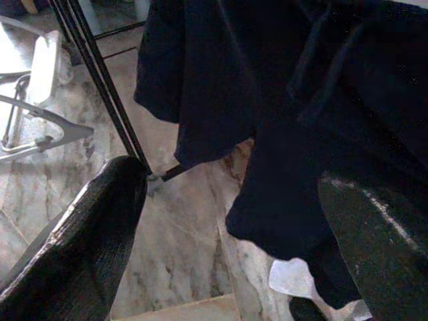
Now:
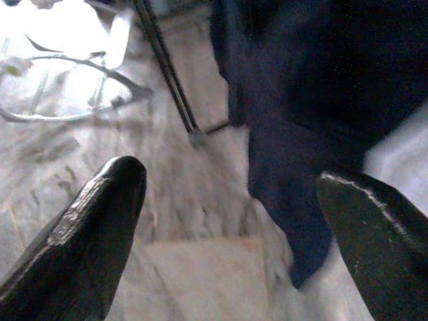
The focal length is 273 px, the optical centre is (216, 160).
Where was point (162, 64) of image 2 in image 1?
[111, 107]
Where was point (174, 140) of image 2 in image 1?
hidden
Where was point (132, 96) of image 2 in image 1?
[64, 134]
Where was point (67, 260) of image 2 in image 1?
on the gripper
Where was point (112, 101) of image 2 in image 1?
[38, 142]
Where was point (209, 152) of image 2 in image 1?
[166, 198]
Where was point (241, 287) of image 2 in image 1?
out of view
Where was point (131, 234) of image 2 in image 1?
on the gripper
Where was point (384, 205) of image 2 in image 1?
on the gripper
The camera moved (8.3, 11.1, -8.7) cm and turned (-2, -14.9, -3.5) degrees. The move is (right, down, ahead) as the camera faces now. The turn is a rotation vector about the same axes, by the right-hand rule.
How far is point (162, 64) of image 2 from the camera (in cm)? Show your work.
Same point in image 1: (111, 107)
Lens distortion: small
Corrected for the turn = (111, 107) rotated by (2, 14.9, 3.5) degrees = (190, 97)
Parallax in y = 97 - 64 = 33 px
Pixels from centre = 97 - 160 = -63 px
Depth = (focal length · move down - pixels from centre · move ahead) / parallax = (273 · 11.1 - (-63) · (-8.7)) / 33 = (3030.3 - 548.1) / 33 = 2482.2 / 33 = 75.2 cm
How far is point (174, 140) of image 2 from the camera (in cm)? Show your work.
Same point in image 1: hidden, so can't triangulate
Estimated depth ≈ 96.1 cm
